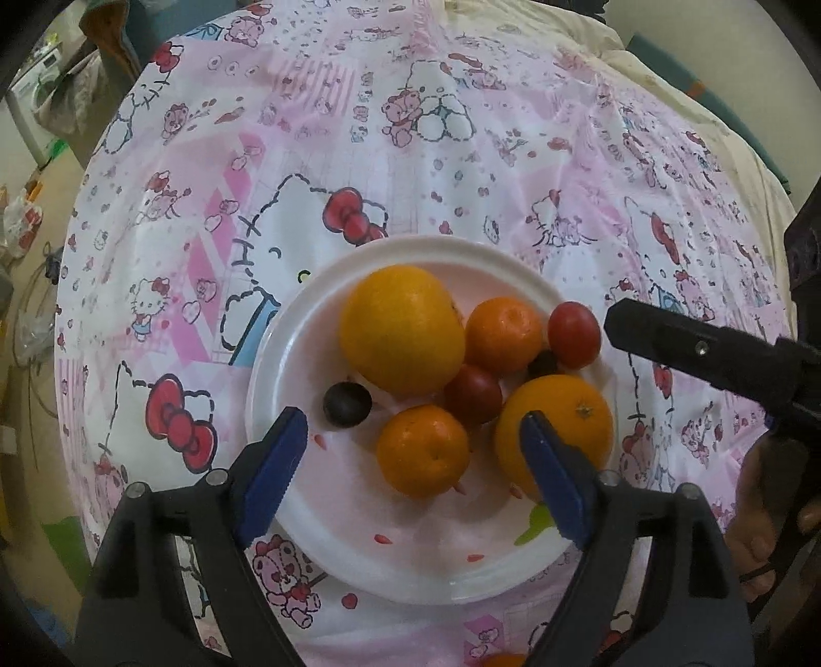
(1) Is the dark grape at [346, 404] less wide than 2 inches? (yes/no)
Solution: Yes
(2) The Hello Kitty cloth at [286, 135] won't move. To reach it, does the orange at [423, 452] go up or down in the image?
Solution: Up
(3) To get to the Hello Kitty cloth at [286, 135], which way along the depth axis does the orange at [423, 452] move, closer to the camera or farther from it?
Solution: Farther
